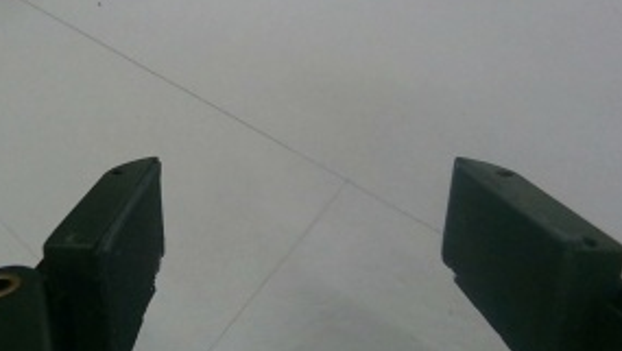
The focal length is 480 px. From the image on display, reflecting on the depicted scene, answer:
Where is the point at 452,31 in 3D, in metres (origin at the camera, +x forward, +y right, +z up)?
(0.217, 0.062, 0.064)

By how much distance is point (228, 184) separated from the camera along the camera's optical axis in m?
0.179

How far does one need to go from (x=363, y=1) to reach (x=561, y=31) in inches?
3.43

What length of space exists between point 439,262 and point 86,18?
213 mm

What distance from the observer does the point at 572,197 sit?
16.9cm

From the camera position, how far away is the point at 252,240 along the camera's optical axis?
166mm

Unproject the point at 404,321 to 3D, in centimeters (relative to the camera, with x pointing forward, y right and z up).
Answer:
(14.9, 2.8, -4.4)

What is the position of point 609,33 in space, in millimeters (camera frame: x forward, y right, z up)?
(210, 124, 59)

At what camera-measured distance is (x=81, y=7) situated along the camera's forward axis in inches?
9.72

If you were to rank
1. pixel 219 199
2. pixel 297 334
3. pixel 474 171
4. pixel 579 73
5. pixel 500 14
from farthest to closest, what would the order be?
pixel 500 14 > pixel 579 73 > pixel 219 199 > pixel 297 334 > pixel 474 171

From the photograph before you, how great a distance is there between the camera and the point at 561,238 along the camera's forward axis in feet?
0.239

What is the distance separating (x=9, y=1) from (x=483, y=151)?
10.44 inches

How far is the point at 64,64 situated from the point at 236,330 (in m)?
0.162

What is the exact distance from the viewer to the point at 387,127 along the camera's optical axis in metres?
0.190

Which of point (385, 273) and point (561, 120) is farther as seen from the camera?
point (561, 120)

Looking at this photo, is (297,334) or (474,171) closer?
(474,171)

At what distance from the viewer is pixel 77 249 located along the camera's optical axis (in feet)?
0.209

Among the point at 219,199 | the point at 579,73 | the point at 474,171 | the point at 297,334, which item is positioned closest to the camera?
the point at 474,171

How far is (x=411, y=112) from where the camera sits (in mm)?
193

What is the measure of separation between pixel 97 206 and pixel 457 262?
0.070m

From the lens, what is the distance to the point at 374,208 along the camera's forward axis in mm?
171

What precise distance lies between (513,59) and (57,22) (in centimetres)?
22.6

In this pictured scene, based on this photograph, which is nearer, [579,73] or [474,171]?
[474,171]
